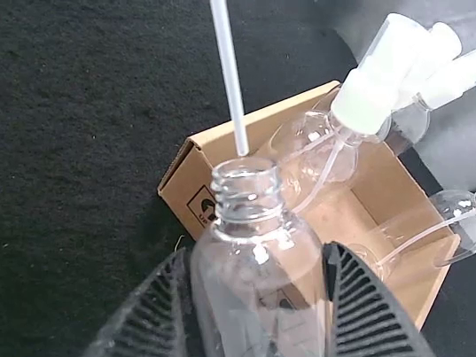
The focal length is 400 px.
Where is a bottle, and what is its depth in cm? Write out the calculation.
Pixel: (257, 269)
Edges: (194, 300), (323, 286)
Apparent span = sqrt((323 - 194)^2 + (300 - 286)^2) = 130 px
Actual span: about 3.9 cm
Depth = focal length * actual span / apparent span = 400 * 3.9 / 130 = 12.0 cm
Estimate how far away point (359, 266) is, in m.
0.116
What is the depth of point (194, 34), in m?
0.314
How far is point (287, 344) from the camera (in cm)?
12.0
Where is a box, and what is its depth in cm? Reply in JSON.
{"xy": [386, 190], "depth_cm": 31.8}
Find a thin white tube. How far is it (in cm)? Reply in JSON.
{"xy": [473, 212], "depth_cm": 22.4}
